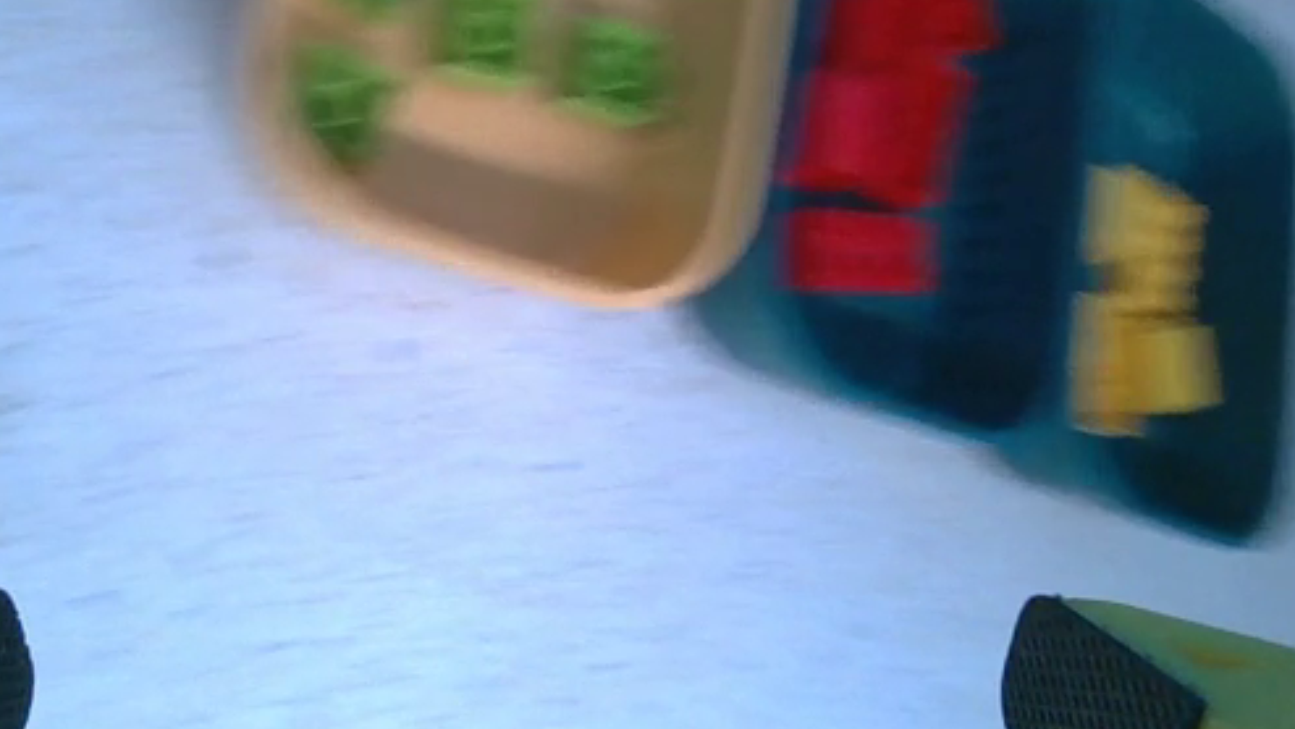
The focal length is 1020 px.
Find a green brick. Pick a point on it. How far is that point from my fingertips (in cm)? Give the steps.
Where the fingertips would meet: pixel (514, 648), depth ~ 9.3 cm
Green brick: pixel (619, 59), depth ~ 36.3 cm
Forward = object depth - fingertip depth = 36.3 - 9.3 = 27.0 cm
Right of the fingertips ~ 4.1 cm
Down from the fingertips ~ -11.1 cm
Straight-line distance = sqrt(forward**2 + right**2 + down**2) = sqrt(27.0**2 + 4.1**2 + (-11.1)**2) = 29.5 cm
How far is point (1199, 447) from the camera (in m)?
0.494
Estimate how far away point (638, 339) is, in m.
0.382
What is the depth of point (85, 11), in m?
0.303
